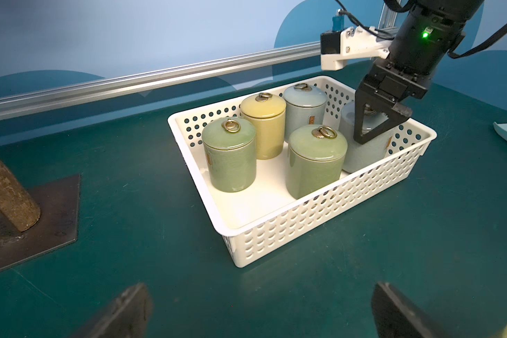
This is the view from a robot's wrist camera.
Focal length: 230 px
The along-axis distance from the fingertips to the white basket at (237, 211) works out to 19.3 cm.
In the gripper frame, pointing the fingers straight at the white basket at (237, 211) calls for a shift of 3.5 cm left and 12.5 cm down.
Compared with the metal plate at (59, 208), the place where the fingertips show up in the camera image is lower.
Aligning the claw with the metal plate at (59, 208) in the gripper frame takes 28.9 cm left and 12.6 cm down.
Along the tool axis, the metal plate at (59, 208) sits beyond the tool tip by 20.1 cm.
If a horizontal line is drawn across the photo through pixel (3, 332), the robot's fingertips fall above it.
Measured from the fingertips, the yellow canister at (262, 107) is 29.4 cm away.
